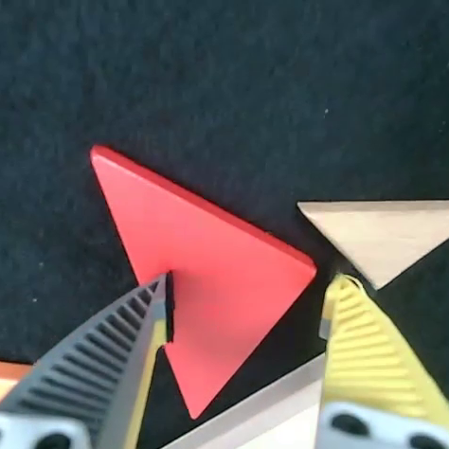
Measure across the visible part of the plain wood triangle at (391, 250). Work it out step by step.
True span ~ 2.3 cm
Endpoints: (391, 201), (392, 281)
Span in pixels = sqrt((392 - 391)**2 + (281 - 201)**2) = 80 px
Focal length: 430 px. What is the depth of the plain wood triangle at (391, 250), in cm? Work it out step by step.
Distance = focal length * true span / span in pixels = 430 * 2.3 / 80 = 12.4 cm
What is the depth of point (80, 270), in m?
0.121
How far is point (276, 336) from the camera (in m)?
0.138
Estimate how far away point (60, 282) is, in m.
0.122
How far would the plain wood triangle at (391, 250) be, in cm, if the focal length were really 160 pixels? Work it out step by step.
Distance = focal length * true span / span in pixels = 160 * 2.3 / 80 = 4.6 cm
